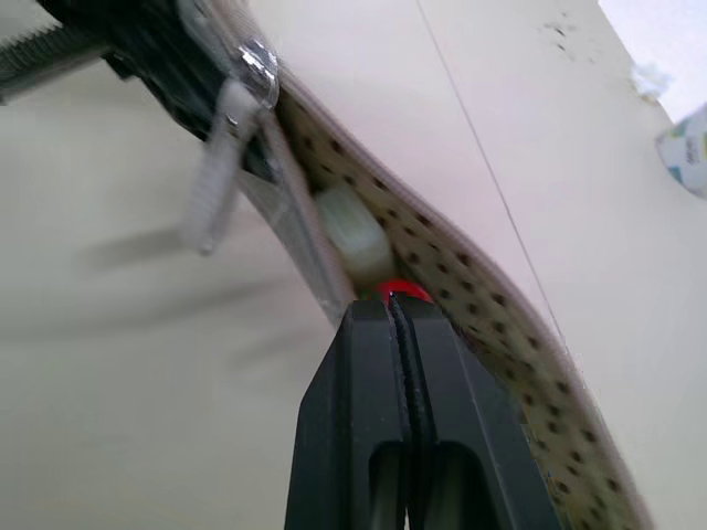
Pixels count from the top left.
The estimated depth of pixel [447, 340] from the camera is 7.3 cm.
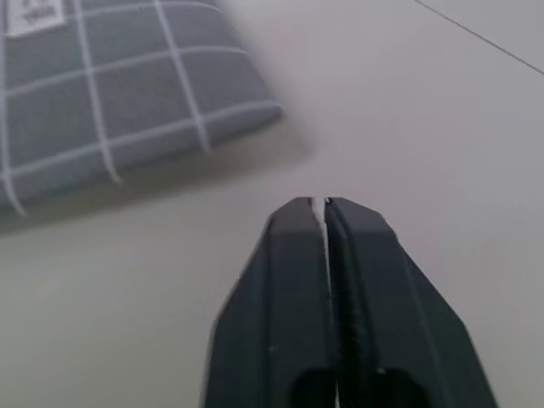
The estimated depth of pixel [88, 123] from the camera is 19.1 cm.
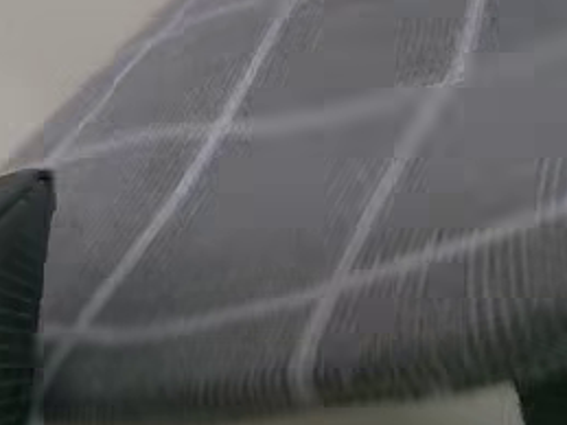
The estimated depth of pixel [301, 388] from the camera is 7.6 cm.
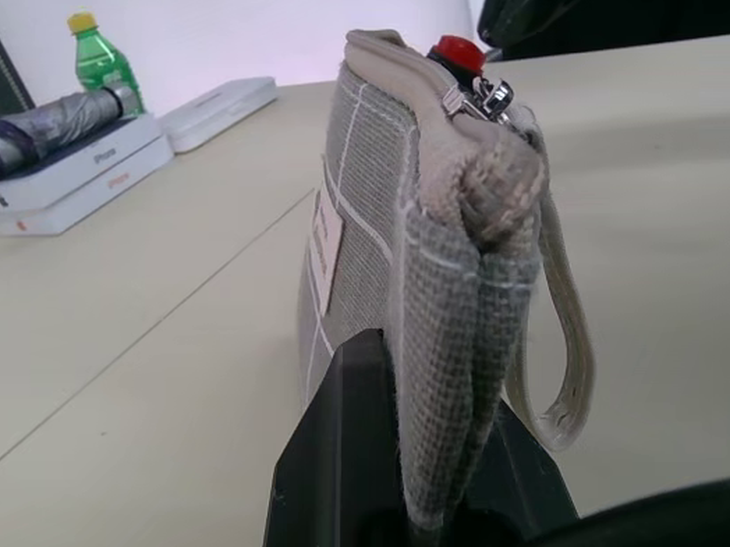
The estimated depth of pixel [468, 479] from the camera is 6.0 cm.
